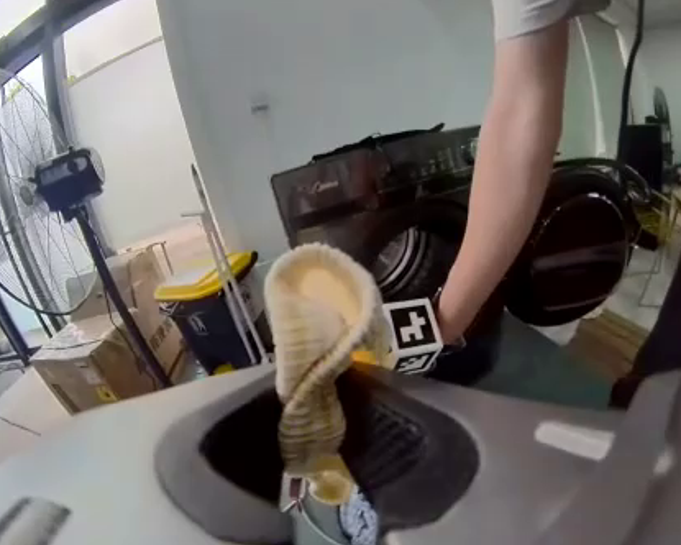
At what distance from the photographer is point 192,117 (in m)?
0.875

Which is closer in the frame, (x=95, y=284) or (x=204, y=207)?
(x=204, y=207)

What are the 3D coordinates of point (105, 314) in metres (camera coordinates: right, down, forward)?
(-1.124, 0.241, 0.885)

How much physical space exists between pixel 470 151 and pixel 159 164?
1507 mm

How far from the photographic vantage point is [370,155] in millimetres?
462

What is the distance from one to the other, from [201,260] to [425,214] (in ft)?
3.503

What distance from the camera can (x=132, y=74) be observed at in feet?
2.824

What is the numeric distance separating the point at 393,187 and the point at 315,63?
0.952m

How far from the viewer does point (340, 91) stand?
1.012 metres

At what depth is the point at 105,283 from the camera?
0.573 meters

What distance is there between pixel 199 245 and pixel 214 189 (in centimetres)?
38.6

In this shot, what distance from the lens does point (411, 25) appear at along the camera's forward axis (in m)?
0.962

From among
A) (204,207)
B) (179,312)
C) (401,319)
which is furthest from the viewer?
(179,312)

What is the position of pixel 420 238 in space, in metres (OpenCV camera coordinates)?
(0.353, -0.142, 1.067)

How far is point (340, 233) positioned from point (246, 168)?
0.795 metres

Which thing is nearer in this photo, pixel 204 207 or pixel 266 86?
pixel 204 207

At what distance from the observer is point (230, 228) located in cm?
110.6

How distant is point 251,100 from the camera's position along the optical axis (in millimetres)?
927

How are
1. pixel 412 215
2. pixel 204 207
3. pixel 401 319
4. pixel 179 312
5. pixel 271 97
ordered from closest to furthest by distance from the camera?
pixel 401 319 < pixel 412 215 < pixel 204 207 < pixel 179 312 < pixel 271 97

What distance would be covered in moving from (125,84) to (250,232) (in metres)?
1.249

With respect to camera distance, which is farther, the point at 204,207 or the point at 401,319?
the point at 204,207

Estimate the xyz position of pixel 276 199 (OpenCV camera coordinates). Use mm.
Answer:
(-124, -144, 458)

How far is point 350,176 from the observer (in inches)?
18.41
